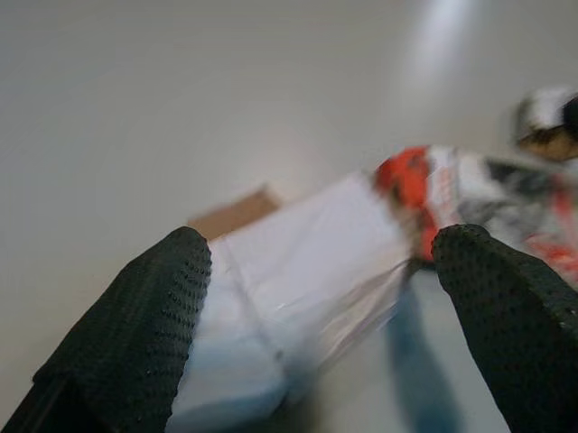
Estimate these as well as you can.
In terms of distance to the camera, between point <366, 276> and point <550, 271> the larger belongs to point <366, 276>.
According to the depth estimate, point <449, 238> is 97 mm from the camera.
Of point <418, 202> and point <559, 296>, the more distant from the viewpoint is point <418, 202>.
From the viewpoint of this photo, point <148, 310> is 65 mm away.
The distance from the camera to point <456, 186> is 173 mm.
